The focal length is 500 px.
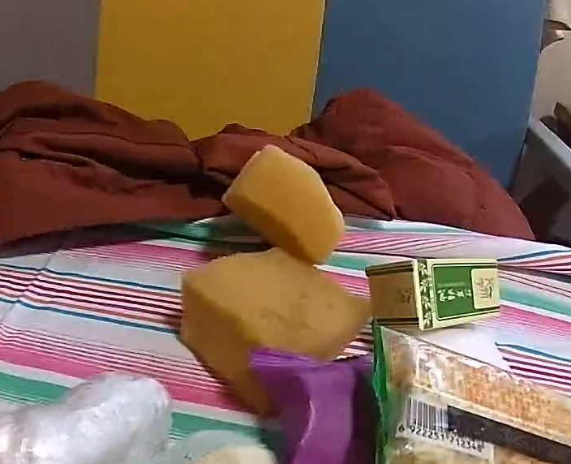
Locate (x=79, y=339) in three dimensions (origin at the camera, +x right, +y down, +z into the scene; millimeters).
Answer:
(-96, 46, 213)

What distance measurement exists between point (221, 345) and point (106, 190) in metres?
0.15

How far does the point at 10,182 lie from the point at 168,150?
0.336 ft

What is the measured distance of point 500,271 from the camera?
32.2cm

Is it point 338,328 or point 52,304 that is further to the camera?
point 52,304

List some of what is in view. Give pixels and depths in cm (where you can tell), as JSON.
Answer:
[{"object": "clear plastic wad", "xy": [64, 446]}, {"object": "brown cloth", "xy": [109, 158], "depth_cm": 30.7}, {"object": "purple packet", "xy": [319, 422], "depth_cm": 15.3}, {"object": "snack bar", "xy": [490, 438], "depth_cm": 14.5}, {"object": "green box", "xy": [433, 292], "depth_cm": 21.9}]

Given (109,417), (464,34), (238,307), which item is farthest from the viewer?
(464,34)

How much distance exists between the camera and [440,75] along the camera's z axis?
2.621ft

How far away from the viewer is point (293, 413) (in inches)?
6.23

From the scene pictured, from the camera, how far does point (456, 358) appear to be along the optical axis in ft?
0.55

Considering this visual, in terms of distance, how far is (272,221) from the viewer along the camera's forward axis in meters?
0.24

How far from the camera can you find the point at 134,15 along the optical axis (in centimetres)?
79.9

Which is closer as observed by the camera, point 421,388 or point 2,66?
point 421,388

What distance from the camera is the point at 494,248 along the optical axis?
0.32 meters

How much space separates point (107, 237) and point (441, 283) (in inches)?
7.59

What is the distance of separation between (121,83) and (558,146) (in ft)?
2.45

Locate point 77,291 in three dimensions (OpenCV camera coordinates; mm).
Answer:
(-108, 27, 244)

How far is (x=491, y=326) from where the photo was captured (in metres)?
0.27
